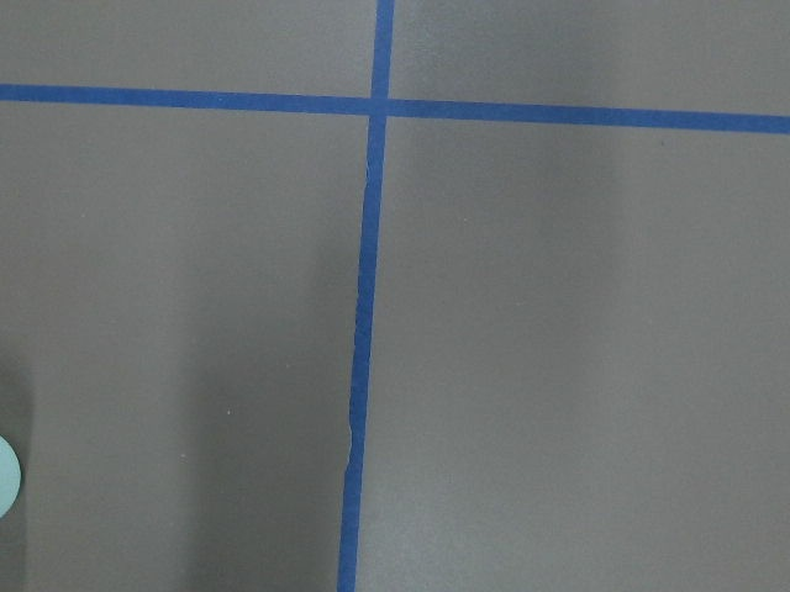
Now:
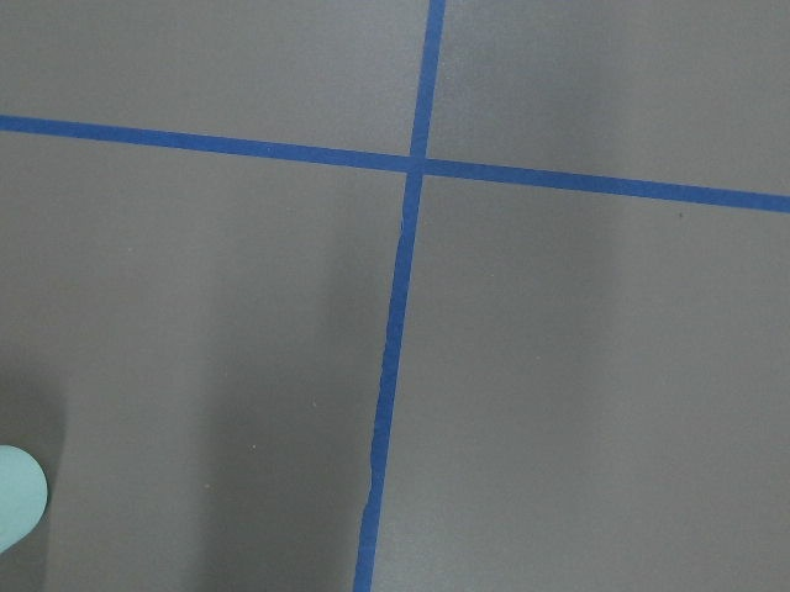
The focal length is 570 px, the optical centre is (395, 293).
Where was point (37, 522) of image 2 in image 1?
[12, 503]
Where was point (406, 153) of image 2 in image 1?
[367, 94]
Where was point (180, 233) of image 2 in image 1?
[135, 196]
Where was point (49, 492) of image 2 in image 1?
[23, 471]
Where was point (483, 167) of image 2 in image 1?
[450, 104]
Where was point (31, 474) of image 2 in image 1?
[0, 454]
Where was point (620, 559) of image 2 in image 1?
[611, 504]
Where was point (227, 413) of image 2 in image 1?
[198, 381]
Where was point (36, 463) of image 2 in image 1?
[6, 442]
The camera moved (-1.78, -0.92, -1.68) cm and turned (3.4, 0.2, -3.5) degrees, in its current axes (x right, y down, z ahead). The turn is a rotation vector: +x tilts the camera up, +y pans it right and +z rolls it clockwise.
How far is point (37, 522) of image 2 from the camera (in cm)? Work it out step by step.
In image 1: (12, 503)
Lens distortion: small
Corrected for the turn = (12, 503) rotated by (-3.4, -0.2, 3.5) degrees = (-13, 518)
Disparity in x = -13 - 37 = -50 px
Pixels from centre = -13 - 395 = -408 px
Depth = (focal length · move right - pixels from centre · move ahead) / disparity = (570 · (-1.78) - (-408) · (-1.68)) / (-50) = (-1014.6 - 685.44) / (-50) = -1700.04 / (-50) = 34.0 cm
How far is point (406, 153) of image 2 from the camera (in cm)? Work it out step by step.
In image 1: (367, 94)
Lens distortion: small
Corrected for the turn = (367, 94) rotated by (-3.4, -0.2, 3.5) degrees = (377, 130)
Disparity in x = 377 - 406 = -29 px
Pixels from centre = 377 - 395 = -18 px
Depth = (focal length · move right - pixels from centre · move ahead) / disparity = (570 · (-1.78) - (-18) · (-1.68)) / (-29) = (-1014.6 - 30.24) / (-29) = -1044.84 / (-29) = 36.0 cm
